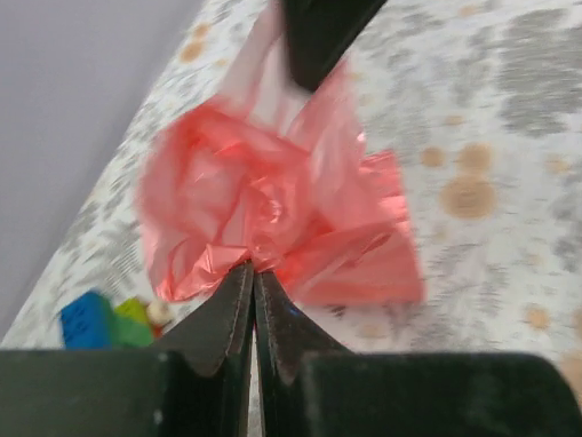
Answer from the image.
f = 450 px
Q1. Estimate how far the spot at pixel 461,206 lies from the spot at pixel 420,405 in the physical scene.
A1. Taking depth into account, the spot at pixel 420,405 and the spot at pixel 461,206 are 42.1 centimeters apart.

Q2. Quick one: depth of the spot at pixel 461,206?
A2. The spot at pixel 461,206 has a depth from the camera of 42.6 centimeters.

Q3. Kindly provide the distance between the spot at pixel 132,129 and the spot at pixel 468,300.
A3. A straight line from the spot at pixel 132,129 to the spot at pixel 468,300 would be 49.5 centimeters long.

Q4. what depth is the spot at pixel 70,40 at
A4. The spot at pixel 70,40 is at a depth of 55.7 centimeters.

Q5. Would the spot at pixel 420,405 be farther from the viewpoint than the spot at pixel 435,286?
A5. no

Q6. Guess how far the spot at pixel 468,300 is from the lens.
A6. The distance from the camera to the spot at pixel 468,300 comes out to 39.2 centimeters.

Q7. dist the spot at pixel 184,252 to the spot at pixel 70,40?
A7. Between the spot at pixel 184,252 and the spot at pixel 70,40, the distance is 54.4 centimeters.

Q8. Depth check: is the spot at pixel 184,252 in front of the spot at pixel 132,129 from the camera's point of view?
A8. yes

